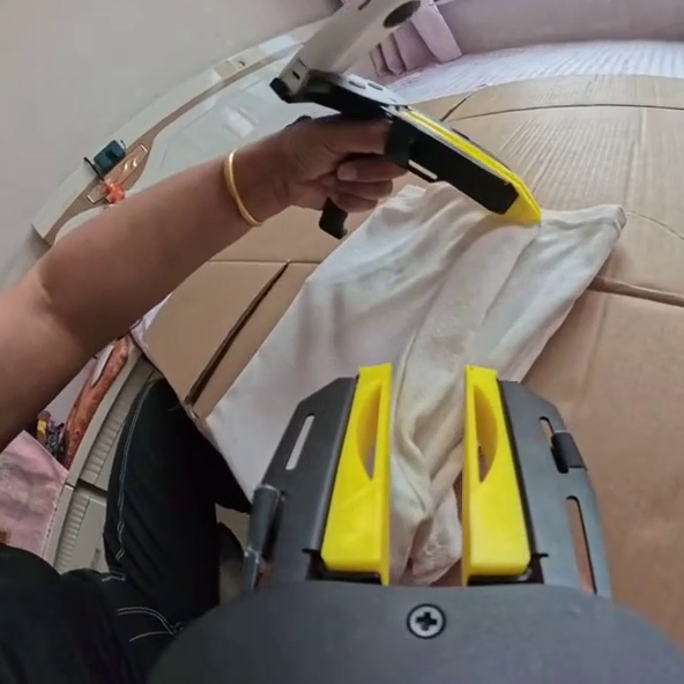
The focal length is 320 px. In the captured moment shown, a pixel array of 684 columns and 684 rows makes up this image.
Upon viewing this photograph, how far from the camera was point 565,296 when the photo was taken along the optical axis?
0.344 m

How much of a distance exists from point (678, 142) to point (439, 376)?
0.847 meters

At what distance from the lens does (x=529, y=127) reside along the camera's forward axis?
78.3 centimetres

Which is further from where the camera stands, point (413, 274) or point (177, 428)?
point (177, 428)

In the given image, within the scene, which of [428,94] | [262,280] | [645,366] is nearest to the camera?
[645,366]

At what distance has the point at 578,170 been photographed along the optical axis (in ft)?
1.737

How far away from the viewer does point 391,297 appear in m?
0.532

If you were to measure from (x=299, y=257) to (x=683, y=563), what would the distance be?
40.02 inches

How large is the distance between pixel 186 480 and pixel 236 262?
2.694ft

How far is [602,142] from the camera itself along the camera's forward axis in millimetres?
552

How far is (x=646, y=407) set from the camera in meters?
0.239

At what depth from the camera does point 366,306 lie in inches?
21.99

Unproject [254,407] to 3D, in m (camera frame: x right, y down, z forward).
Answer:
(-0.166, 0.118, 0.603)

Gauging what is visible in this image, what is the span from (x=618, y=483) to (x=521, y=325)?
21.8 centimetres

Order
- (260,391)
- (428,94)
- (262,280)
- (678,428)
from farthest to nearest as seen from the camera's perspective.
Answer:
1. (428,94)
2. (262,280)
3. (260,391)
4. (678,428)

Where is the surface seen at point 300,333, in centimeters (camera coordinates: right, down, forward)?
(-8.1, -1.8, 64.7)

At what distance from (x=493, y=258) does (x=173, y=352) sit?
41.81 inches

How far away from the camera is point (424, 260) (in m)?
0.541

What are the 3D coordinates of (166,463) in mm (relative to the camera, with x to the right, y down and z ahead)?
(-649, 409, 1058)

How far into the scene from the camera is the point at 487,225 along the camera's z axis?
474mm

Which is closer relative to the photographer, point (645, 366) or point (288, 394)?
point (645, 366)

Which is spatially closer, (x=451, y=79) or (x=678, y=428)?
(x=678, y=428)

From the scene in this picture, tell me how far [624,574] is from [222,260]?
1.576 m
